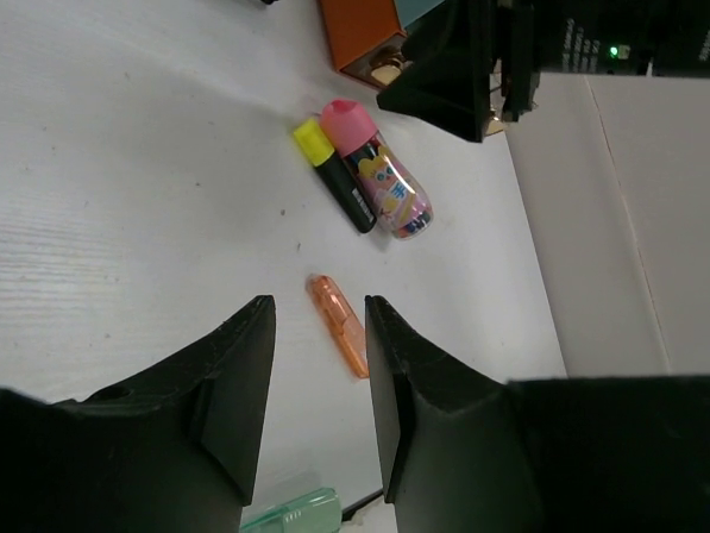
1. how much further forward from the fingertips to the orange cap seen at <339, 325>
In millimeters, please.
That'd be 91 mm.
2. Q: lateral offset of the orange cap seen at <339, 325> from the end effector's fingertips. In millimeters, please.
From here, 9 mm to the right.
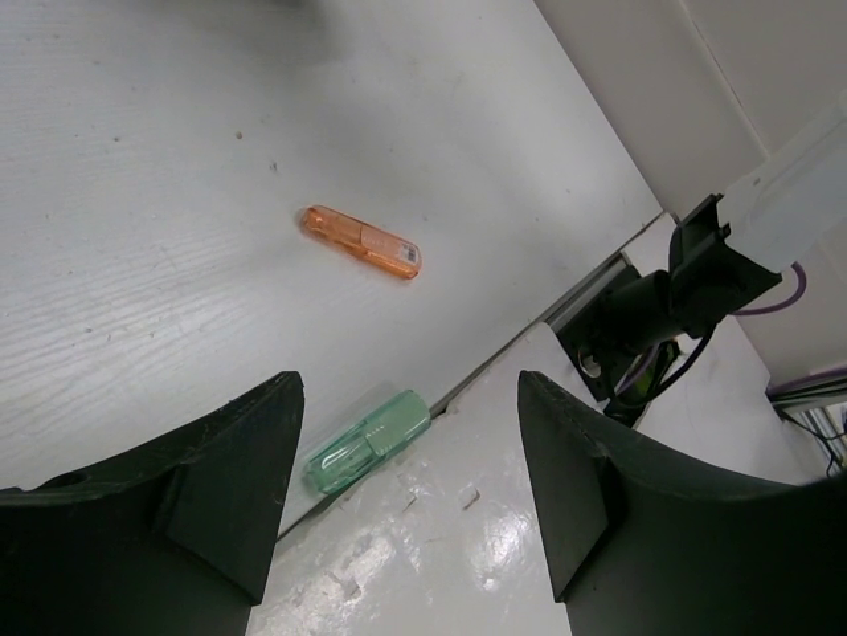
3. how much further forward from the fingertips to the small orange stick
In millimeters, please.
That'd be 170 mm.
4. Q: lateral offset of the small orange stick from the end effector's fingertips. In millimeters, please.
From here, 36 mm to the left.
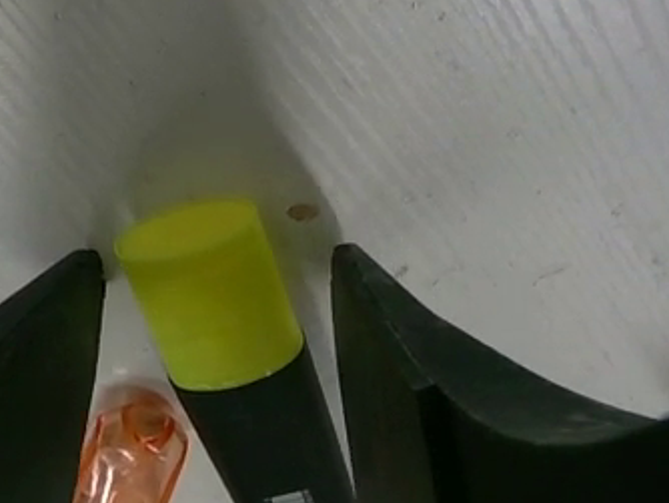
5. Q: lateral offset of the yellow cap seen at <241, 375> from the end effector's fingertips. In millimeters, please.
From here, 5 mm to the right.
